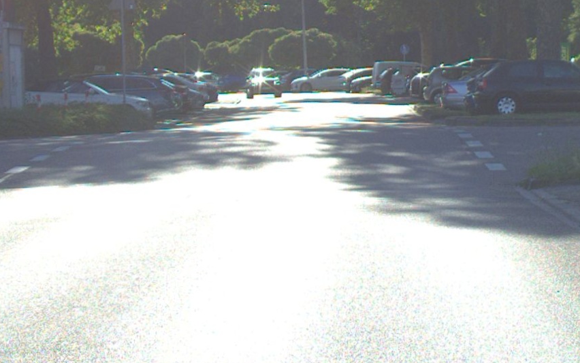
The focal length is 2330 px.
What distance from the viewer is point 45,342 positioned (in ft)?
44.0

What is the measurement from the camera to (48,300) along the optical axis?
15900 millimetres

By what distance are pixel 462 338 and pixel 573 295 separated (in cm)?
253

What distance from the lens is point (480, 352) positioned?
12.7 metres

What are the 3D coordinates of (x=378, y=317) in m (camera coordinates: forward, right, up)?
(14.33, 0.54, -0.83)

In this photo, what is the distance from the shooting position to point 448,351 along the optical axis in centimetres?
1274

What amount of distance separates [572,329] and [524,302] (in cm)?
156

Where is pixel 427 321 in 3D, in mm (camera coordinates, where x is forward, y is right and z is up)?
(14201, 833, -846)

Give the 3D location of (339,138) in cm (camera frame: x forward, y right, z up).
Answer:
(4190, 89, 77)

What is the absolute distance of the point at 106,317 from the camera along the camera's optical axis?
47.9ft

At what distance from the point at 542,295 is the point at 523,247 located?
12.5 feet

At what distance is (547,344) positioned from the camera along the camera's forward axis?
13112mm

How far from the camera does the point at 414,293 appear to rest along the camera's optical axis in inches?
627

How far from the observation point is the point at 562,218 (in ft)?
77.4

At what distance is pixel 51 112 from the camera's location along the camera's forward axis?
2264 inches
